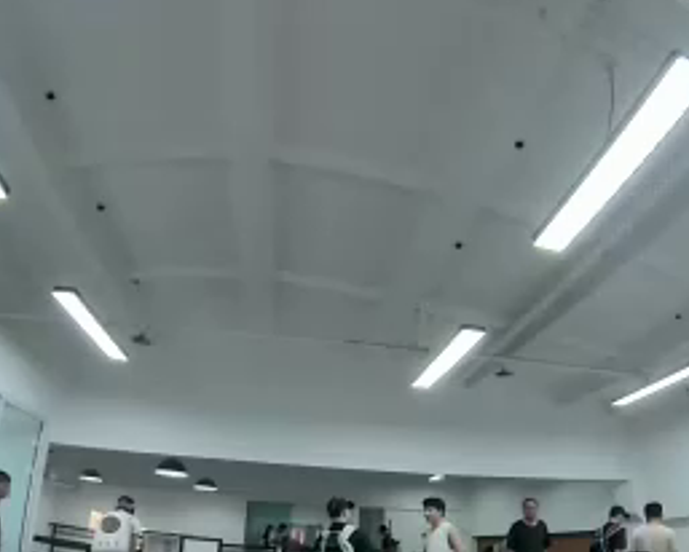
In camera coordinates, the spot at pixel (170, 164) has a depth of 3.025 metres.
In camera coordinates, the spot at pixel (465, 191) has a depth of 3.127 metres.
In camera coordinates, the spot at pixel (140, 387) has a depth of 4.562 metres.
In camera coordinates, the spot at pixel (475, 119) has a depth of 2.664 metres.
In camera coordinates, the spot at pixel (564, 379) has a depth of 5.129 metres.
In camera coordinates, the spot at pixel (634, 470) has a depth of 4.927 metres.
